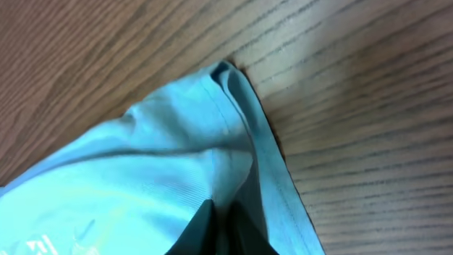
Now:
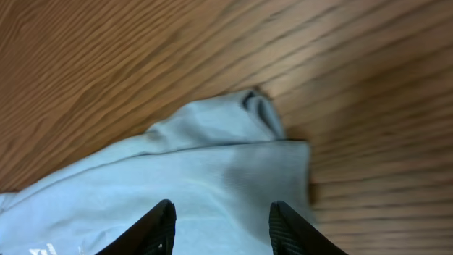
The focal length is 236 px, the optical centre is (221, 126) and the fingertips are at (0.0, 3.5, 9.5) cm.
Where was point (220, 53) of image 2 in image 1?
[188, 25]
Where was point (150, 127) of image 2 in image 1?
[127, 111]
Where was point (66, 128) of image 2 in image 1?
[44, 117]
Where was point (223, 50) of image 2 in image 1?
[191, 21]
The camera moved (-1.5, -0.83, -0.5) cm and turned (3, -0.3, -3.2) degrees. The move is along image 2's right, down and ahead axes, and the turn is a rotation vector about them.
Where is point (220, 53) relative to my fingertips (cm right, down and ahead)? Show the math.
In image 1: (188, 25)
Lens distortion: small
Without the rotation = (188, 25) rotated by (-3, 0.3, 3.2) degrees = (195, 38)
Disparity in x = 195 - 220 = -25 px
Pixels from centre = 195 - 221 = -26 px
Depth = (focal length * move right - pixels from centre * move ahead) / disparity = (236 * (-1.5) - (-26) * (-0.5)) / (-25) = (-354 - 13) / (-25) = -367 / (-25) = 14.7 cm
Right of the camera = (x - centre x) * depth / focal length = (220 - 221) * 14.7 / 236 = -0.1 cm
Down from the camera = (y - centre y) * depth / focal length = (53 - 126) * 14.7 / 236 = -4.5 cm
Offset = (right, down, depth) - fingertips = (-0.1, -4.5, 14.7) - (0.0, 3.5, 9.5) = (-0.1, -8.0, 5.2) cm
Would the fingertips close on that exact spot? no
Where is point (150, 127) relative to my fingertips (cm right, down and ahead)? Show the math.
In image 1: (127, 111)
Lens distortion: small
Without the rotation = (127, 111) rotated by (-3, 0.3, 3.2) degrees = (129, 118)
Disparity in x = 129 - 150 = -21 px
Pixels from centre = 129 - 221 = -92 px
Depth = (focal length * move right - pixels from centre * move ahead) / disparity = (236 * (-1.5) - (-92) * (-0.5)) / (-21) = (-354 - 46) / (-21) = -400 / (-21) = 19.0 cm
Right of the camera = (x - centre x) * depth / focal length = (150 - 221) * 19.0 / 236 = -5.7 cm
Down from the camera = (y - centre y) * depth / focal length = (127 - 126) * 19.0 / 236 = 0.1 cm
Offset = (right, down, depth) - fingertips = (-5.7, 0.1, 19.0) - (0.0, 3.5, 9.5) = (-5.7, -3.4, 9.5) cm
Would the fingertips close on that exact spot? no
